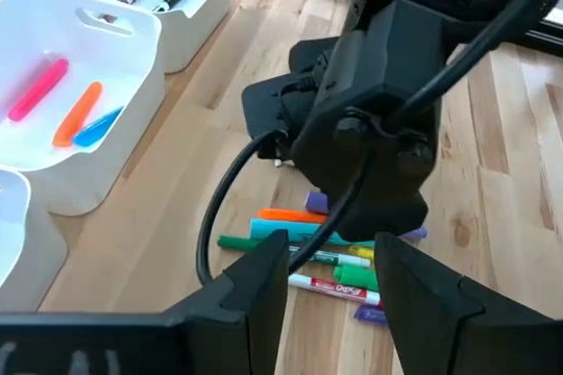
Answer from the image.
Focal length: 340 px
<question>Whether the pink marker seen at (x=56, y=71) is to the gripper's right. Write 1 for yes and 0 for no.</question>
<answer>0</answer>
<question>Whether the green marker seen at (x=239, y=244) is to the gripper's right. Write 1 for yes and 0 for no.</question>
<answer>0</answer>
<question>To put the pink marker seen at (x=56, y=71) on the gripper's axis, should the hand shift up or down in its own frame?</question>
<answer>Move the gripper up.</answer>
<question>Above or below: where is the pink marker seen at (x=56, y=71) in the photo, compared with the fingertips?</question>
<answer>In the photo, the pink marker seen at (x=56, y=71) is above the fingertips.</answer>
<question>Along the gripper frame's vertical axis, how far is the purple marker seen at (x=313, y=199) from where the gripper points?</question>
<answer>Move 6.3 centimetres down.</answer>
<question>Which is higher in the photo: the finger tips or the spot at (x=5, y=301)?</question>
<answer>In the photo, the finger tips appear higher than the spot at (x=5, y=301).</answer>
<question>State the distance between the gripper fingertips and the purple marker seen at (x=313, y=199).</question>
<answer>21.4 centimetres in a straight line.</answer>
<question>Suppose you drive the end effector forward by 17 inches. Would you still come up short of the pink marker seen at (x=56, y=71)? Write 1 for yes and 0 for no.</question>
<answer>0</answer>
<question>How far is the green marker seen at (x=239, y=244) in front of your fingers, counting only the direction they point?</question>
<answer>16.4 centimetres.</answer>
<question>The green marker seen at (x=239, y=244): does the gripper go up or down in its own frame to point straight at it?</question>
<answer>The gripper should go down.</answer>
